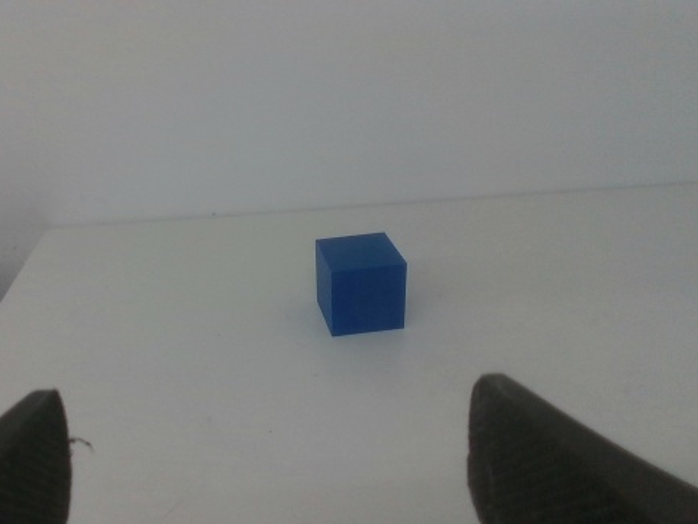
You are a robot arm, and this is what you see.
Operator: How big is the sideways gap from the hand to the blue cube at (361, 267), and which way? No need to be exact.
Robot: Right by 7cm.
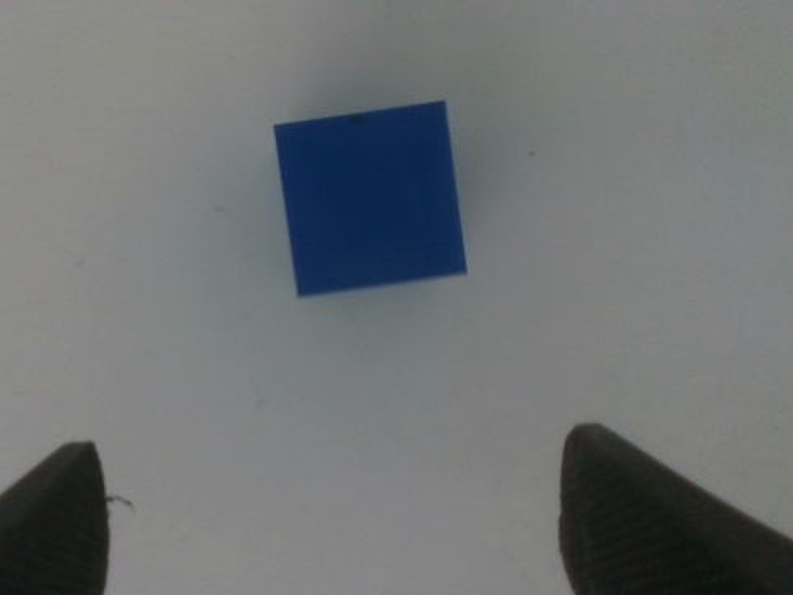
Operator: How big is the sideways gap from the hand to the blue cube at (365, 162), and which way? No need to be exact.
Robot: Right by 1cm.
